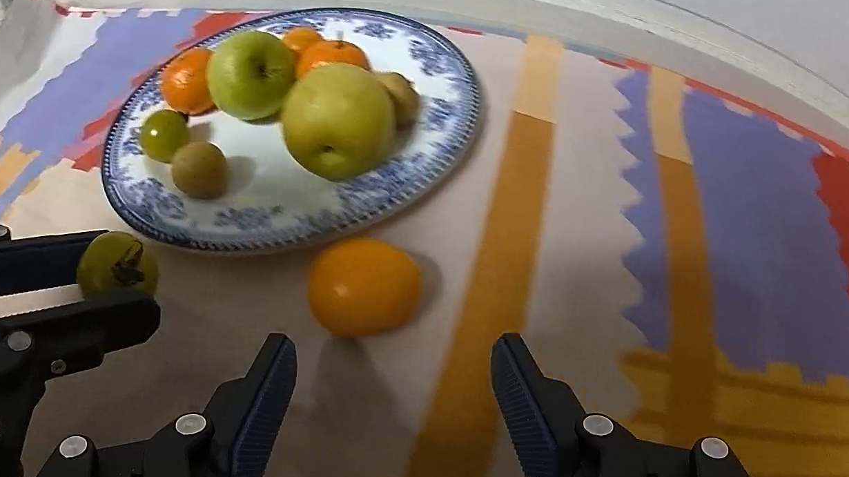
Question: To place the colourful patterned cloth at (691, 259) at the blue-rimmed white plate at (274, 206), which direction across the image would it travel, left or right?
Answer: left

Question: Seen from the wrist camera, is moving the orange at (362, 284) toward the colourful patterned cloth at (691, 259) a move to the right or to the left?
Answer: right

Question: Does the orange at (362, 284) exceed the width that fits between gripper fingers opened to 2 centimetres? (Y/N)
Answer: Y

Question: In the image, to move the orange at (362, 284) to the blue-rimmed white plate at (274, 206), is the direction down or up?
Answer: up

